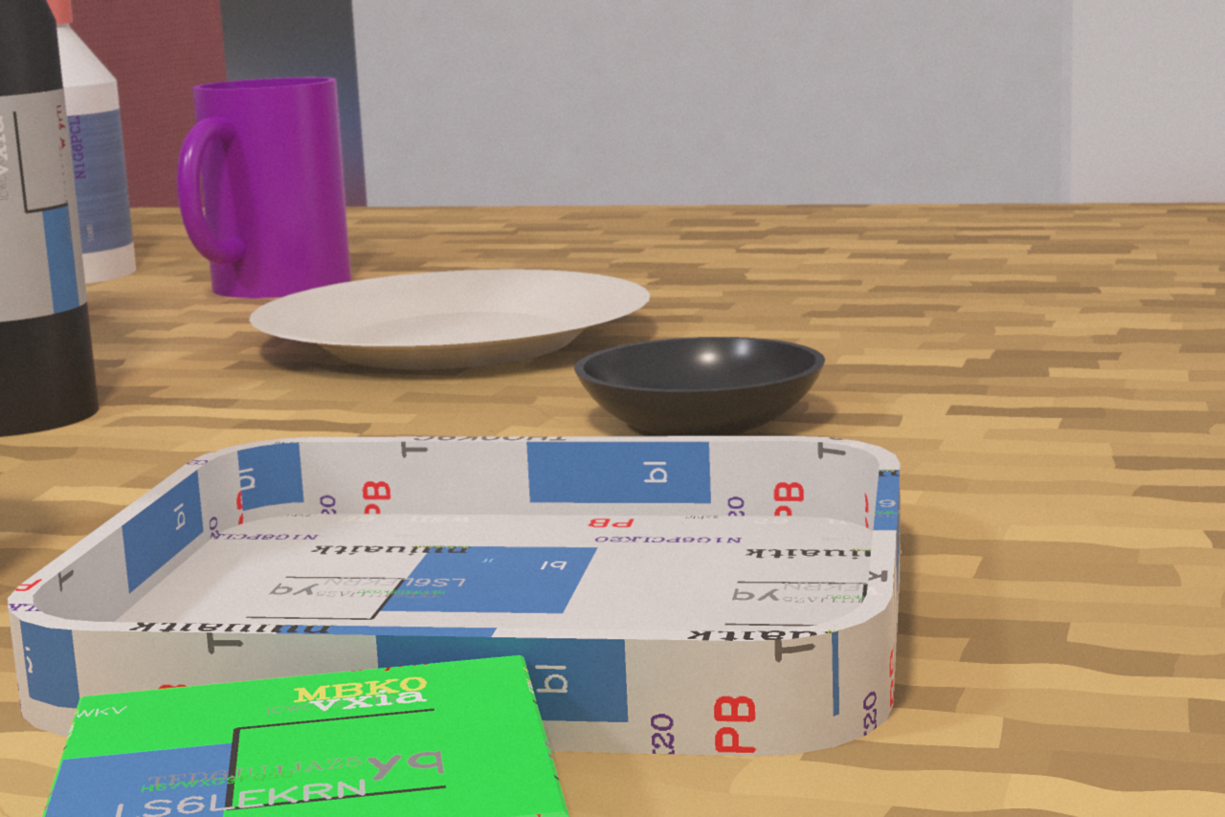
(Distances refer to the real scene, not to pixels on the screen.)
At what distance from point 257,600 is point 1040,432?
0.859 ft

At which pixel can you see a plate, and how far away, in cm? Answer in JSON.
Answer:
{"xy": [450, 316], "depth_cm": 81.8}

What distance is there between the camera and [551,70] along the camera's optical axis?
6.277 ft

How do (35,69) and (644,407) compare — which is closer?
(644,407)

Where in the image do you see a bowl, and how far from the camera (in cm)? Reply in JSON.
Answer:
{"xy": [700, 372], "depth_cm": 66.4}

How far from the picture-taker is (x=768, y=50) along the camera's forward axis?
1850 millimetres

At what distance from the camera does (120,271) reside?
3.216 feet

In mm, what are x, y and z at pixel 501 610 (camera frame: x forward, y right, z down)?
(459, -26, 48)

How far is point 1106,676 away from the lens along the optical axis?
41.1cm

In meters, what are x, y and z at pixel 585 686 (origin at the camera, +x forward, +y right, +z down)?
(0.381, -0.005, 0.055)

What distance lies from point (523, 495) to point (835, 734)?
172 millimetres

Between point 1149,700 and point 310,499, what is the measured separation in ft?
0.810

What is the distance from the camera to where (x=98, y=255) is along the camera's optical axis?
3.176 ft

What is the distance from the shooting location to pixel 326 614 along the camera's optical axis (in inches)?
18.17

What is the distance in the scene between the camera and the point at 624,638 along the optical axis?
37.8 centimetres

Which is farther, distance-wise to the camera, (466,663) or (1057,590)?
(1057,590)

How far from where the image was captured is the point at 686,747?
38.1 cm

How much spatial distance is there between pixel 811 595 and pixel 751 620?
2.2cm

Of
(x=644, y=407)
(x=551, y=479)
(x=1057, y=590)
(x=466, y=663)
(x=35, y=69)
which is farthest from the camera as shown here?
(x=35, y=69)
